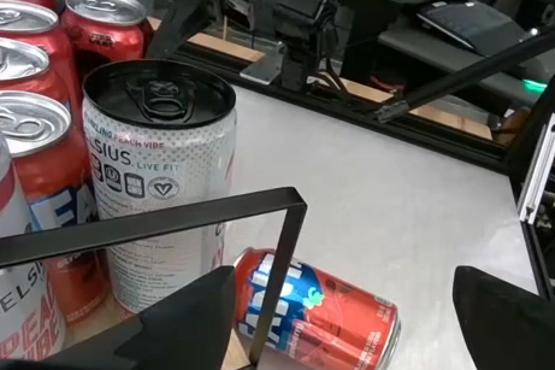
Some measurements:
In the wrist camera view, aligning the jaws with the fallen can @ <316, 317> takes a move of 0.5 cm left and 9.4 cm down.
The axial distance from the jaws to the fallen can @ <316, 317> is 11.9 cm.
